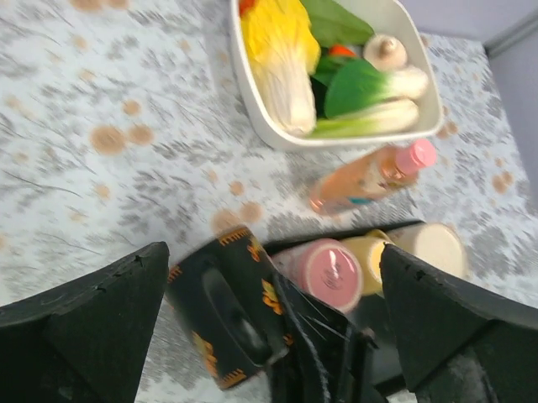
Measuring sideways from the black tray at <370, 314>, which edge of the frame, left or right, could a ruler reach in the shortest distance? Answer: Right
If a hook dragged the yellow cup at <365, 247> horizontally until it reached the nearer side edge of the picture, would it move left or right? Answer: Right
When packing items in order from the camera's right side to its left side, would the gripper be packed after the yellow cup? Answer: Yes
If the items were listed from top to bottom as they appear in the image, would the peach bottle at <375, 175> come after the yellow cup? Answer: No
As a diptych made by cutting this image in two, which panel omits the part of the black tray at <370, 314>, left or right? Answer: Left
